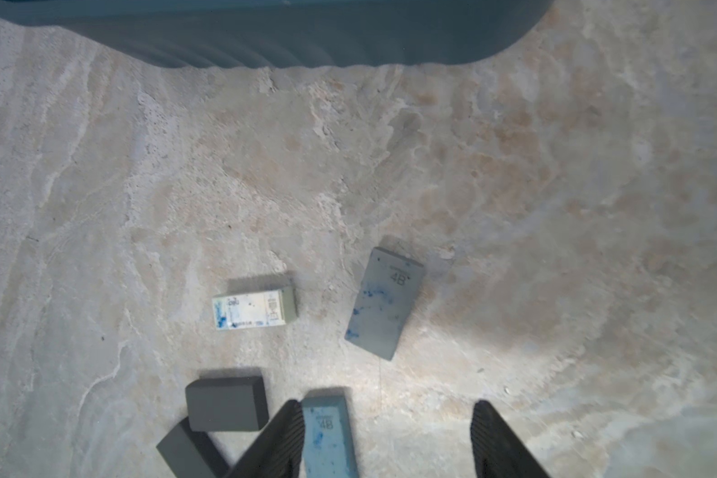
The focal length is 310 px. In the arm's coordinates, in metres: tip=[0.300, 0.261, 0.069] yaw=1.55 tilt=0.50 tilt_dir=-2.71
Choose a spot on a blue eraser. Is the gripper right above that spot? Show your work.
Blue eraser: at (329, 445)
Spot straight below the gripper: (418, 354)
Error right in the picture ≈ -0.043 m
Error up in the picture ≈ -0.043 m
Picture right, in the arm's axes = (cos(yaw), sin(yaw)) = (cos(1.55), sin(1.55)) = (0.021, 1.000)
Picture up, in the arm's axes = (-sin(yaw), cos(yaw)) = (-1.000, 0.021)
Move = error right · picture right + error up · picture up = -0.043 · (0.021, 1.000) + (-0.043) · (-1.000, 0.021) = (0.042, -0.044) m
Goal = tip + move = (0.300, 0.261) + (0.042, -0.044) = (0.342, 0.217) m
Distance to move = √(0.042² + (-0.044)²) = 0.061 m
Lined up (within 0.02 m)? 0.061 ≥ 0.02, so no
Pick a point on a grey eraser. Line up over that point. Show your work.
Grey eraser: at (383, 304)
Spot straight below the gripper: (418, 354)
Error right in the picture ≈ -0.014 m
Error up in the picture ≈ 0.024 m
Picture right, in the arm's axes = (cos(yaw), sin(yaw)) = (cos(1.55), sin(1.55)) = (0.021, 1.000)
Picture up, in the arm's axes = (-sin(yaw), cos(yaw)) = (-1.000, 0.021)
Move = error right · picture right + error up · picture up = -0.014 · (0.021, 1.000) + 0.024 · (-1.000, 0.021) = (-0.024, -0.013) m
Goal = tip + move = (0.300, 0.261) + (-0.024, -0.013) = (0.276, 0.248) m
Distance to move = √((-0.024)² + (-0.013)²) = 0.027 m
Already lined up (within 0.02 m)? 0.027 ≥ 0.02, so no
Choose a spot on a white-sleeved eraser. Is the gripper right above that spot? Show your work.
White-sleeved eraser: at (254, 309)
Spot straight below the gripper: (418, 354)
Error right in the picture ≈ -0.081 m
Error up in the picture ≈ 0.019 m
Picture right, in the arm's axes = (cos(yaw), sin(yaw)) = (cos(1.55), sin(1.55)) = (0.021, 1.000)
Picture up, in the arm's axes = (-sin(yaw), cos(yaw)) = (-1.000, 0.021)
Move = error right · picture right + error up · picture up = -0.081 · (0.021, 1.000) + 0.019 · (-1.000, 0.021) = (-0.021, -0.081) m
Goal = tip + move = (0.300, 0.261) + (-0.021, -0.081) = (0.279, 0.180) m
Distance to move = √((-0.021)² + (-0.081)²) = 0.084 m
Lined up (within 0.02 m)? 0.084 ≥ 0.02, so no
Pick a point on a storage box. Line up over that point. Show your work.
Storage box: at (304, 33)
Spot straight below the gripper: (418, 354)
Error right in the picture ≈ -0.032 m
Error up in the picture ≈ 0.118 m
Picture right, in the arm's axes = (cos(yaw), sin(yaw)) = (cos(1.55), sin(1.55)) = (0.021, 1.000)
Picture up, in the arm's axes = (-sin(yaw), cos(yaw)) = (-1.000, 0.021)
Move = error right · picture right + error up · picture up = -0.032 · (0.021, 1.000) + 0.118 · (-1.000, 0.021) = (-0.119, -0.030) m
Goal = tip + move = (0.300, 0.261) + (-0.119, -0.030) = (0.181, 0.231) m
Distance to move = √((-0.119)² + (-0.030)²) = 0.123 m
Already lined up (within 0.02 m)? 0.123 ≥ 0.02, so no
